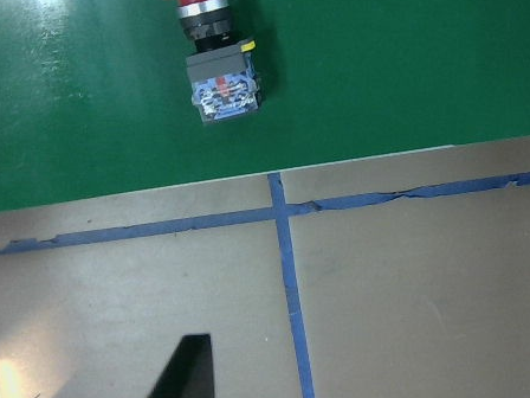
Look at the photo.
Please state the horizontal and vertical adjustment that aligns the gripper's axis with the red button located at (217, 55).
8 centimeters to the left / 9 centimeters up
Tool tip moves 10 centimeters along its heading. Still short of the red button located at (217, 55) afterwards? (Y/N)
Y
